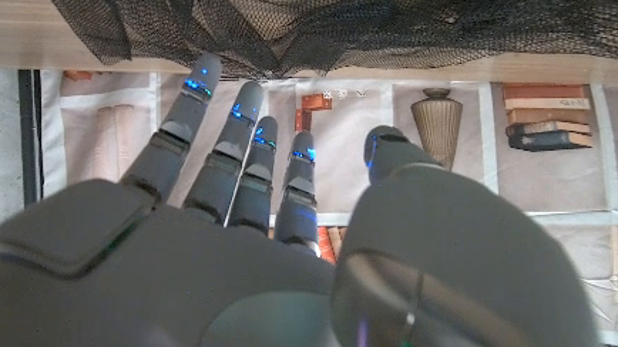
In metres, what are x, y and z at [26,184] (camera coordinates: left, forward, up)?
(0.480, 0.476, -0.018)

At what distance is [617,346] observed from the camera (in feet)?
1.736

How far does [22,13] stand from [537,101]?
2.201 feet

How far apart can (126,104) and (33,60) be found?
13.6cm

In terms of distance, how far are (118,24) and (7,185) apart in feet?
1.605

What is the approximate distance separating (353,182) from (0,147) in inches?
25.52

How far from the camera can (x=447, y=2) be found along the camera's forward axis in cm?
27.0

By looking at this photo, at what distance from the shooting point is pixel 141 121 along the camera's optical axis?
1.576 ft

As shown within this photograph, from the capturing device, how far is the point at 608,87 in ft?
1.793

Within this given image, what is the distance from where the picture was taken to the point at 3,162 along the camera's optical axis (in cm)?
52.6

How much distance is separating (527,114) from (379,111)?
8.53 inches

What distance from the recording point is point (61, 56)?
1.283 feet

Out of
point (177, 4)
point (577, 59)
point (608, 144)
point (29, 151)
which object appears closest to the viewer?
point (177, 4)

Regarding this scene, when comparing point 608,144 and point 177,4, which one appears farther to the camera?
point 608,144

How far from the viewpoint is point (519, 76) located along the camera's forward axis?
0.488 m

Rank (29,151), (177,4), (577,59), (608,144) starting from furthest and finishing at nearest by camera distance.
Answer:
1. (608,144)
2. (29,151)
3. (577,59)
4. (177,4)

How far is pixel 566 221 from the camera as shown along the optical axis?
526 mm

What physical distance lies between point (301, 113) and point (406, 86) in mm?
166

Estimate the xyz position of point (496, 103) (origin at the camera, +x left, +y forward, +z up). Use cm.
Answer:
(-27.8, 52.1, 10.1)

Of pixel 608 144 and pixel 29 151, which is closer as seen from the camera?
pixel 29 151

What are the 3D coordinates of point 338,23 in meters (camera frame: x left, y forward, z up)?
(-0.024, 0.280, 0.123)

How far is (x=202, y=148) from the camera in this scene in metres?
0.490
